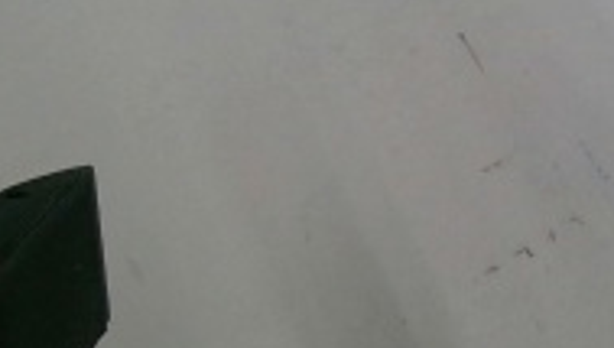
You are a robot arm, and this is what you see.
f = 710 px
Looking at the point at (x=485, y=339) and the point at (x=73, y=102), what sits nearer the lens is the point at (x=485, y=339).
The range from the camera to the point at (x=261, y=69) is 23.1 cm.
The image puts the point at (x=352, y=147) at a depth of 21.8 cm.
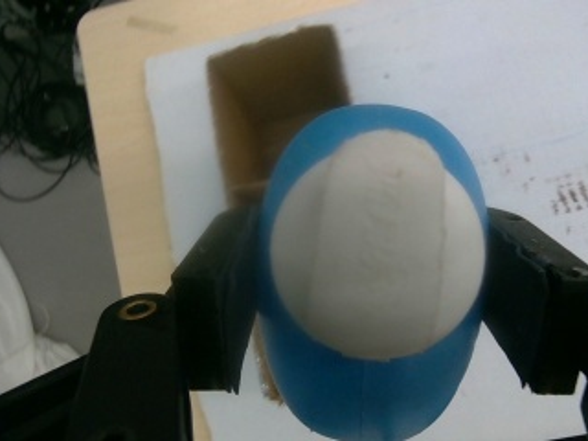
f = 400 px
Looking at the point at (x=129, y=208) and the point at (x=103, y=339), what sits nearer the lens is the point at (x=103, y=339).
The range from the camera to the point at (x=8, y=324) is 124.7 cm.
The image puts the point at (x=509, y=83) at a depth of 40.9 cm.
